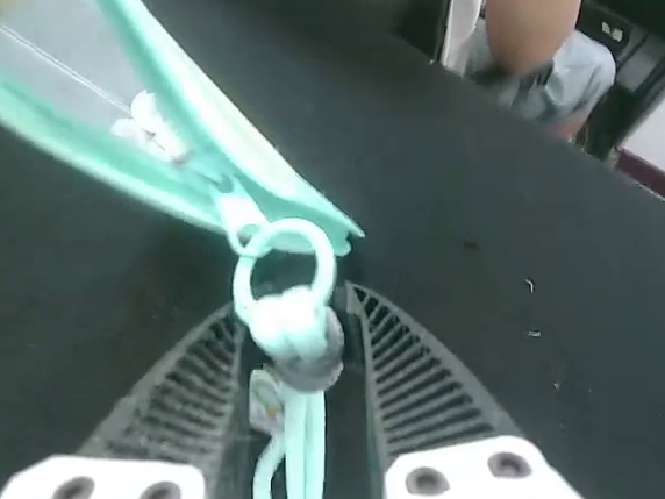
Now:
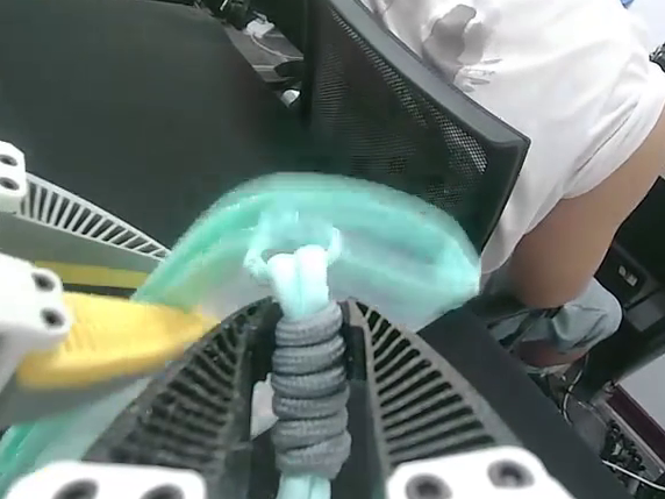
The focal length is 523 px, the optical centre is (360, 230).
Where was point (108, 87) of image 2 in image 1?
out of view
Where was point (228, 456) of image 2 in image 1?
on the gripper
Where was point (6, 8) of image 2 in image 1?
out of view
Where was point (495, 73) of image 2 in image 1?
out of view
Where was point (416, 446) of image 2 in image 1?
on the gripper
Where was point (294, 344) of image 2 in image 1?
moved
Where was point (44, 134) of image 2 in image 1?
out of view
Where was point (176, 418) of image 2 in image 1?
on the gripper
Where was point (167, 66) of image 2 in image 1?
out of view
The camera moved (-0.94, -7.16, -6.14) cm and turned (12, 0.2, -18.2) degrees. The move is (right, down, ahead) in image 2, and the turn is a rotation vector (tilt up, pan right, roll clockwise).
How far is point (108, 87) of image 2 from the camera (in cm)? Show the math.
In image 1: out of view, so can't triangulate
Depth by eye ~ 46.1 cm
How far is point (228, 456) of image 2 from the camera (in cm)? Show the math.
In image 1: it moves with the camera, so can't triangulate
Depth by eye ~ 8.5 cm
